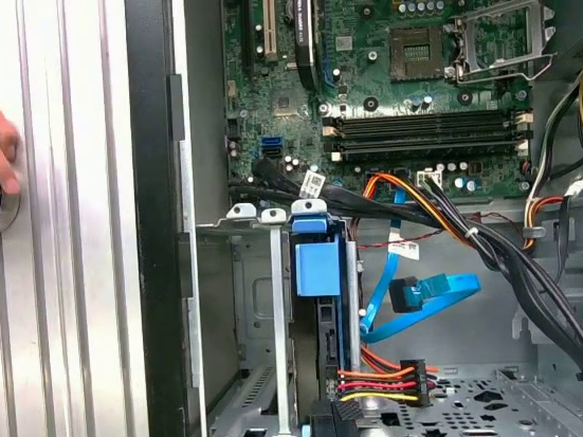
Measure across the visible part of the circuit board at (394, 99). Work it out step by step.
Actual span ~ 24.4 cm
Opposite edges: (226, 99), (529, 99)
Span in pixels = 529 - 226 = 303 px
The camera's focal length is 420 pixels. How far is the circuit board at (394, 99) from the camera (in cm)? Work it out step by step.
Distance from the camera = focal length * actual span / span in pixels = 420 * 24.4 / 303 = 33.8 cm
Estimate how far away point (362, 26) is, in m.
0.339
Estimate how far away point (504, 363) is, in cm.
35.4
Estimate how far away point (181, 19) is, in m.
0.200
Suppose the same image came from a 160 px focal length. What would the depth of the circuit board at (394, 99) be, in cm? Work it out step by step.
Distance from the camera = focal length * actual span / span in pixels = 160 * 24.4 / 303 = 12.9 cm
